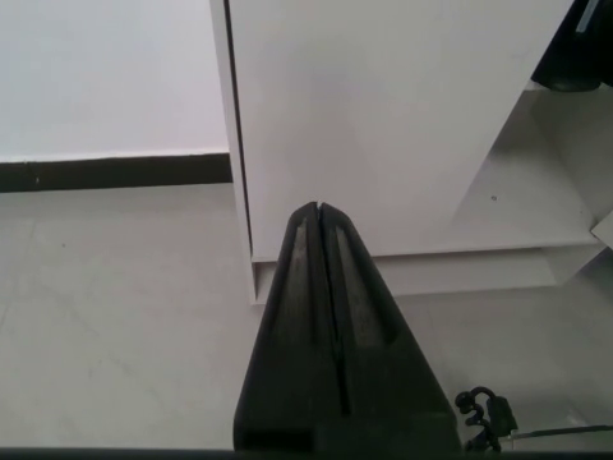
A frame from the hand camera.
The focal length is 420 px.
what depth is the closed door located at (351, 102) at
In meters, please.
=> Roughly 0.378 meters.
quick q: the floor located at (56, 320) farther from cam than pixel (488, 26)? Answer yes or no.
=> Yes.
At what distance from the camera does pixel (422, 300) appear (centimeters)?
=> Roughly 71.9 centimeters.
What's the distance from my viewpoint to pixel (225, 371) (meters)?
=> Roughly 0.623 meters.
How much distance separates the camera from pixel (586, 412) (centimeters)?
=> Roughly 63.2 centimeters.
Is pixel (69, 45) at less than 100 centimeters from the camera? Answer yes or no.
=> Yes.
